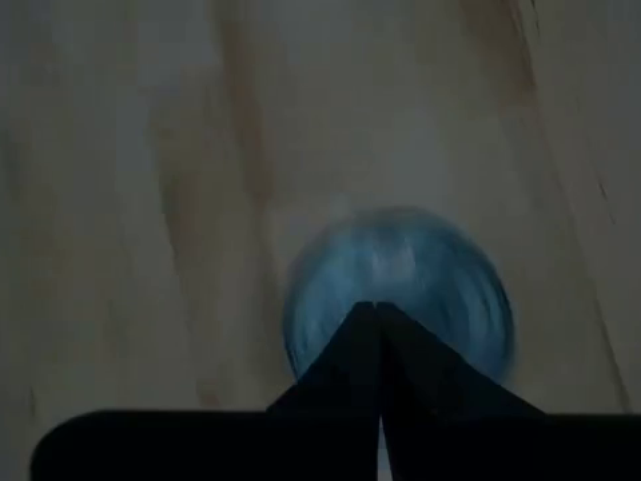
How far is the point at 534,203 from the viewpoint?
184 mm

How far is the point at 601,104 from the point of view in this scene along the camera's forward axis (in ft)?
0.597

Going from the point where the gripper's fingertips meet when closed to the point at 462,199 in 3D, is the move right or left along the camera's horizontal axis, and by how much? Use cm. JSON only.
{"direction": "right", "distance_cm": 5.0}

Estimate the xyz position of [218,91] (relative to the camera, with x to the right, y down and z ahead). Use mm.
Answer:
(-52, -76, 222)

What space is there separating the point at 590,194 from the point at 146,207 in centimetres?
20.9

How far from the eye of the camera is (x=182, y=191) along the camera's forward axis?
0.222 metres

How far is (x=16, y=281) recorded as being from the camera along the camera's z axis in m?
0.239

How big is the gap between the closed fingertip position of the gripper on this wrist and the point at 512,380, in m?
0.106

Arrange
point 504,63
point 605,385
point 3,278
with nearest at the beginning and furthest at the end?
point 605,385 → point 504,63 → point 3,278

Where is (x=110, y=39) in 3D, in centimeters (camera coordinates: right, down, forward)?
(-11.6, -11.0, 24.0)

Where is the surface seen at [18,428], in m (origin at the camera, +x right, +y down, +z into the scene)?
(-0.159, 0.099, 0.230)

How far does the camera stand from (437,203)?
193 mm

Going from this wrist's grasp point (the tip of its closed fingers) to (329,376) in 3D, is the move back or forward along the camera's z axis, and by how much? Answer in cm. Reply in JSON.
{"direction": "back", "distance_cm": 4.3}

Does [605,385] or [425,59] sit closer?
[605,385]

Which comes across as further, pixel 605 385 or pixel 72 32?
pixel 72 32

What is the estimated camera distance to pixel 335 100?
208mm

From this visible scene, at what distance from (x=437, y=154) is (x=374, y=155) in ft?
0.093

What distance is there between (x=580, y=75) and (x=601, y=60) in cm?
1.1

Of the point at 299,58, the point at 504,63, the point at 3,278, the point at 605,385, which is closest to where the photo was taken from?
the point at 605,385

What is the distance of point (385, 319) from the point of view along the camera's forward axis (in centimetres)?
9.1

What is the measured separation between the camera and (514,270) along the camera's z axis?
0.184 m

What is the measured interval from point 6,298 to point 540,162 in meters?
0.280

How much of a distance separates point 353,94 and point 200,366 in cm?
15.0

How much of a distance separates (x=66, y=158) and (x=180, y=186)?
0.072 m

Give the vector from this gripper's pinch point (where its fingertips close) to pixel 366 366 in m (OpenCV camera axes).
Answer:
(-0.006, 0.002, -0.039)

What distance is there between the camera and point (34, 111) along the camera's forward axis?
247 millimetres

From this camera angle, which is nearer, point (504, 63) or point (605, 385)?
point (605, 385)
